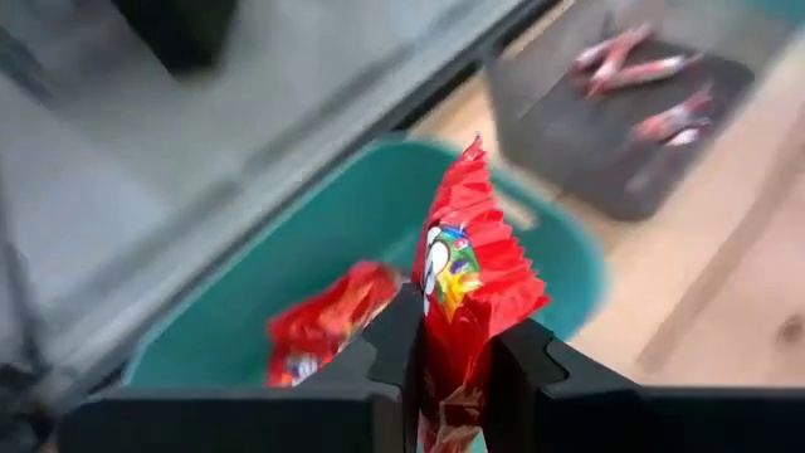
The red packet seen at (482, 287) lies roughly 3.4 centimetres from the fingertips.
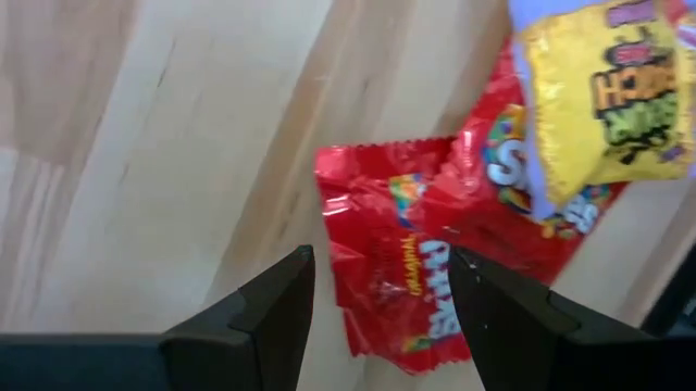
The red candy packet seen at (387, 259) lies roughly 0.4 centimetres from the fingertips.
